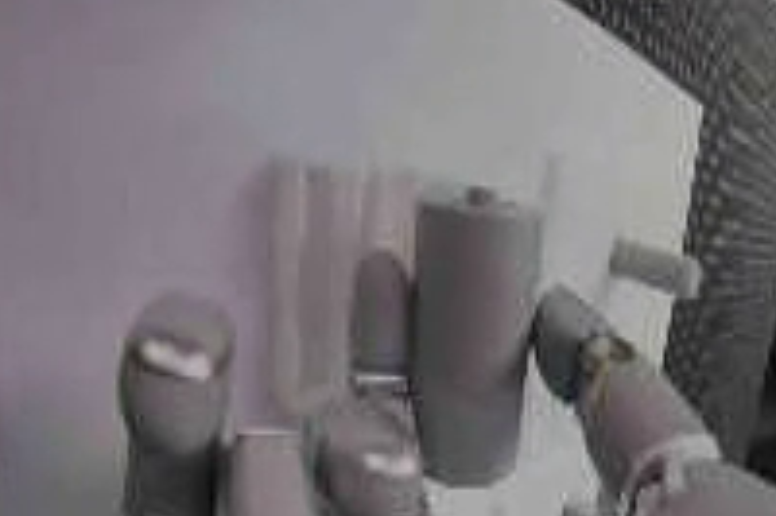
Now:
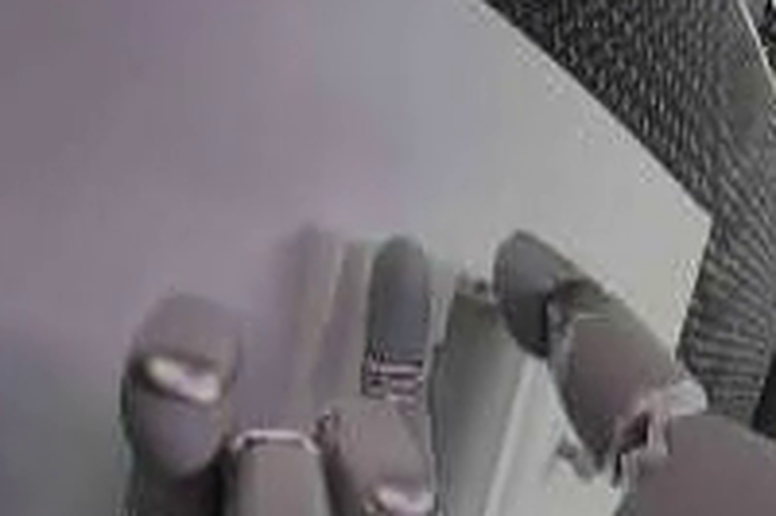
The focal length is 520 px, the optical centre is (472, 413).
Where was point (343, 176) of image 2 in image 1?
[305, 107]
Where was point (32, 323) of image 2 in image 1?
[24, 300]
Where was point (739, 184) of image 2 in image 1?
[737, 79]
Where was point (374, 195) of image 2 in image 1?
[339, 121]
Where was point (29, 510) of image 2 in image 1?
[41, 481]
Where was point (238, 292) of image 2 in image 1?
[216, 236]
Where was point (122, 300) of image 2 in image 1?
[105, 263]
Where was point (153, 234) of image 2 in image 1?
[127, 195]
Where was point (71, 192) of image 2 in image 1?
[46, 170]
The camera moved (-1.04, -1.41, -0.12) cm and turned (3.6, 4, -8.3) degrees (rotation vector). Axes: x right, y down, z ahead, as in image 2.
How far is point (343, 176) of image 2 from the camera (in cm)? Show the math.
In image 1: (305, 107)
Lens distortion: too large to triangulate
Depth by eye ≈ 12.6 cm
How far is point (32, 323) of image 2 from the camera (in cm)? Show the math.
In image 1: (24, 300)
Lens distortion: too large to triangulate
Depth by eye ≈ 8.4 cm
